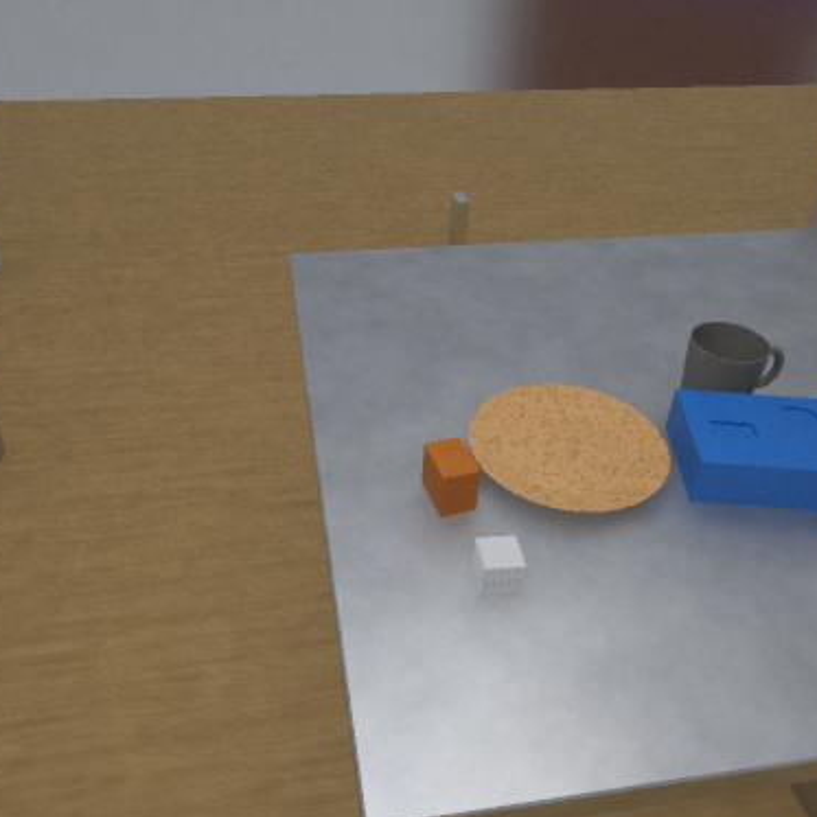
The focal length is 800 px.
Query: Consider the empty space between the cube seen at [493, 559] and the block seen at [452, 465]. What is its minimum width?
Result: 6.1 cm
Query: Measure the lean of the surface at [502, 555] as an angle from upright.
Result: 89 deg
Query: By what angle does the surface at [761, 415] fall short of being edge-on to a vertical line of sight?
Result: 89 deg
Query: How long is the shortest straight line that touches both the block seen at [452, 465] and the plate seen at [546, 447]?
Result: 1.9 cm
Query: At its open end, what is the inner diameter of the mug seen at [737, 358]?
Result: 7.8 cm
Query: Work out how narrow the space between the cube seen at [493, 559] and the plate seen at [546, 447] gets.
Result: 6.4 cm
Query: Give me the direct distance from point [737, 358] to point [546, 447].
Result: 26.0 cm
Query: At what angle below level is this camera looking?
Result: 37 deg
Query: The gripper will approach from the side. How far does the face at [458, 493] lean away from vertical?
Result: 0 deg
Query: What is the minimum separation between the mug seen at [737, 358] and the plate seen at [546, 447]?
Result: 7.2 cm
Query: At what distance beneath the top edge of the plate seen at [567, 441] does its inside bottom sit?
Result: 1.4 cm
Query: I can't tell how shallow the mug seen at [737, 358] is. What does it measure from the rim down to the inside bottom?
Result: 7.2 cm
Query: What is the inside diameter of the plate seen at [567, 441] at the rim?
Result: 19.4 cm
